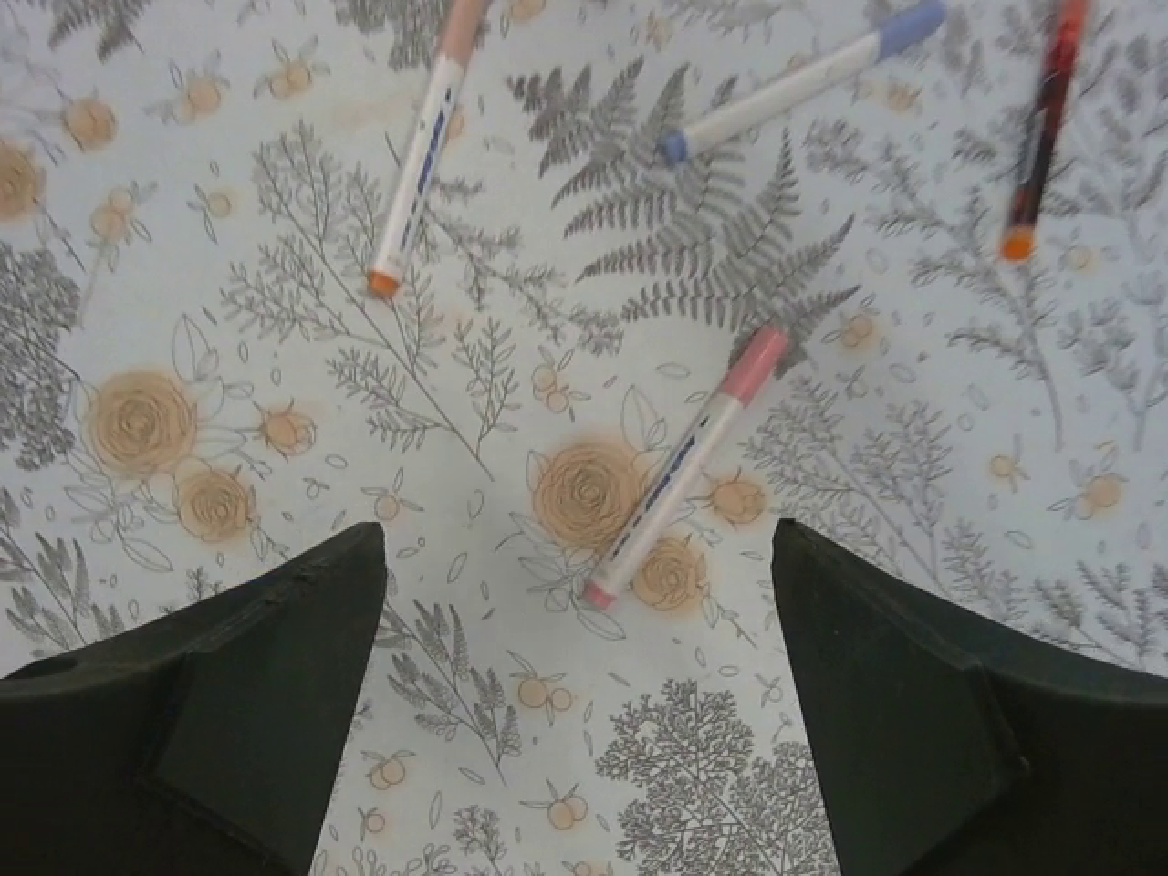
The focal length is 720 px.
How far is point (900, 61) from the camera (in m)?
0.282
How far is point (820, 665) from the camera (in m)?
0.119
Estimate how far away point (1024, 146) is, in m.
0.283
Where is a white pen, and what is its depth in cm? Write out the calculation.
Location: (756, 364)
Edges: (593, 603), (777, 330)
Size in pixels = √((777 − 593)² + (603 − 330)²) = 329 px
True size ≈ 12.3 cm
Distance = focal length × true size / size in pixels = 720 × 12.3 / 329 = 26.9 cm
